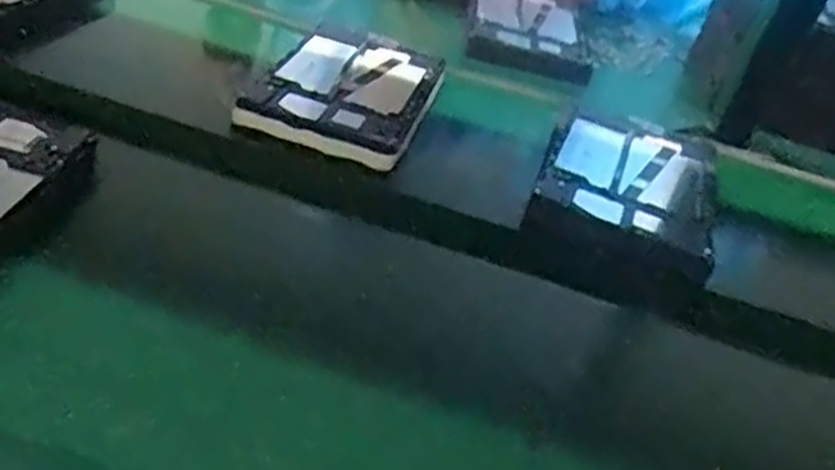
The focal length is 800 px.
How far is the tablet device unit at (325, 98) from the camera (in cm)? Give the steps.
Endpoints: (237, 97), (406, 151)
True size ≈ 18.0 cm
Size in the image = √((406 − 237)² + (151 − 97)²) = 177 px
Distance = focal length × true size / size in the image = 800 × 18.0 / 177 = 81.4 cm
